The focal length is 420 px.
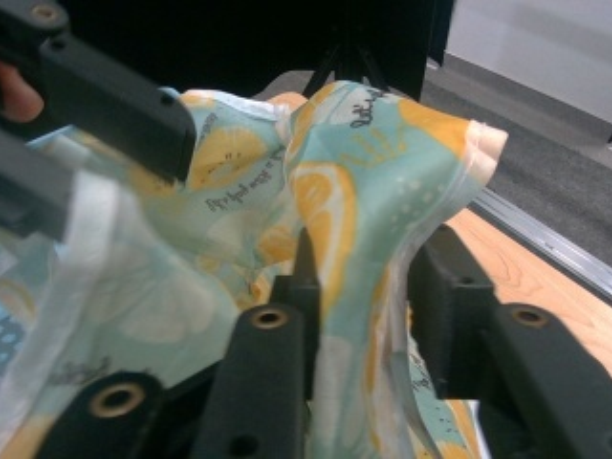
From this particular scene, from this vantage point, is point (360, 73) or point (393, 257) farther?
point (360, 73)

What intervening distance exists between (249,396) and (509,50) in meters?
1.823

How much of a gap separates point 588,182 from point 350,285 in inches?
61.17

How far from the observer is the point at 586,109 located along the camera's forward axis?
143.6cm

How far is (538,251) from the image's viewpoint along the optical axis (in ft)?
3.806

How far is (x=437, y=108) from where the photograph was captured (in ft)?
5.362

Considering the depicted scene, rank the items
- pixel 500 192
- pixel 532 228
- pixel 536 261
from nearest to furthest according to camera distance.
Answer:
pixel 536 261 → pixel 532 228 → pixel 500 192

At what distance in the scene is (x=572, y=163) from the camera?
1.374 m

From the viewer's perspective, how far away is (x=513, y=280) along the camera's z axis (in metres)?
0.418

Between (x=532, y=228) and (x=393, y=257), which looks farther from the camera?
(x=532, y=228)

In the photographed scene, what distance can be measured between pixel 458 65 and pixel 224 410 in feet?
6.446

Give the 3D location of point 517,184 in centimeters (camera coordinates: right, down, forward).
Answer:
(70.4, -15.0, 133.4)

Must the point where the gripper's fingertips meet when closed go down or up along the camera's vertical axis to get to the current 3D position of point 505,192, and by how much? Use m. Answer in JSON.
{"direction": "up", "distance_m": 0.129}

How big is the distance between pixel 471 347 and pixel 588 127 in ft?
5.729

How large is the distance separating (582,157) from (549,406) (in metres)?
1.662

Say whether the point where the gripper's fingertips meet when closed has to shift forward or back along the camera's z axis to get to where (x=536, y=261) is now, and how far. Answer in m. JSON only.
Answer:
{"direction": "forward", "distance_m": 0.319}

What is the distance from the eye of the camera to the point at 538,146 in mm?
1443

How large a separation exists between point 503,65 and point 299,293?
6.009 ft

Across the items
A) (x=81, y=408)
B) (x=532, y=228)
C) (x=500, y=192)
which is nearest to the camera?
(x=81, y=408)

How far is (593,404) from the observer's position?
4.7 centimetres

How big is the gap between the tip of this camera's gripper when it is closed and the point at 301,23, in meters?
1.424

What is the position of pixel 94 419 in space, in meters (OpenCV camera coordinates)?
(-0.027, 0.024, 0.054)

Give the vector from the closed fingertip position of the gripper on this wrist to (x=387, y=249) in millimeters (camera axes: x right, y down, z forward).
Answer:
(0, -2, -27)

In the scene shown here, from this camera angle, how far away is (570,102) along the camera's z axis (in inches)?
57.71

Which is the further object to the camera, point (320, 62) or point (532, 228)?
point (320, 62)

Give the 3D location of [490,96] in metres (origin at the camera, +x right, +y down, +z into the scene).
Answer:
(0.756, -0.544, 1.645)

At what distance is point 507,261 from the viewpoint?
17.05 inches
